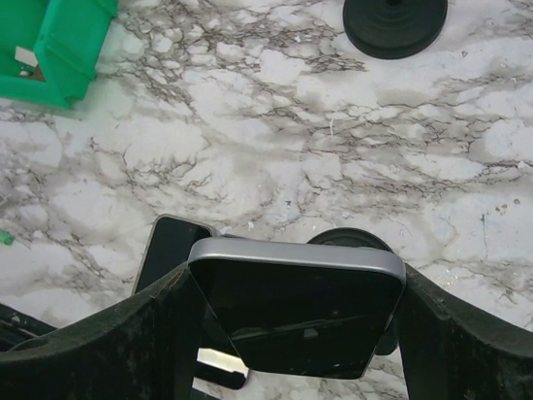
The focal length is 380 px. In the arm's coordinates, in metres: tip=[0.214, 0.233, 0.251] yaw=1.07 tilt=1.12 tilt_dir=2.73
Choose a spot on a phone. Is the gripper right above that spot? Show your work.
Phone: pixel (302, 310)
Where the gripper would land: (298, 273)
Gap right in the image ≈ 0.002 m
Gap up in the image ≈ -0.014 m
Image right, in the arm's axes = (cos(yaw), sin(yaw)) = (cos(1.07), sin(1.07)) = (0.480, 0.877)
Image up, in the arm's axes = (-sin(yaw), cos(yaw)) = (-0.877, 0.480)
Move = gap right * image right + gap up * image up = 0.002 * (0.480, 0.877) + (-0.014) * (-0.877, 0.480) = (0.013, -0.005) m
Target = tip + move = (0.214, 0.233) + (0.013, -0.005) = (0.227, 0.228) m
Distance to move = sqrt(0.013^2 + (-0.005)^2) = 0.014 m
Lined up (within 0.02 m)? 0.014 < 0.02, so yes
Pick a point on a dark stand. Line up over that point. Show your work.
Dark stand: pixel (391, 21)
Where the gripper would land: (298, 273)
Gap right in the image ≈ 0.054 m
Gap up in the image ≈ 0.287 m
Image right, in the arm's axes = (cos(yaw), sin(yaw)) = (cos(1.07), sin(1.07)) = (0.480, 0.877)
Image up, in the arm's axes = (-sin(yaw), cos(yaw)) = (-0.877, 0.480)
Move = gap right * image right + gap up * image up = 0.054 * (0.480, 0.877) + 0.287 * (-0.877, 0.480) = (-0.226, 0.185) m
Target = tip + move = (0.214, 0.233) + (-0.226, 0.185) = (-0.012, 0.418) m
Distance to move = sqrt((-0.226)^2 + 0.185^2) = 0.292 m
Lined up before moving (within 0.02 m)? 0.292 >= 0.02, so no
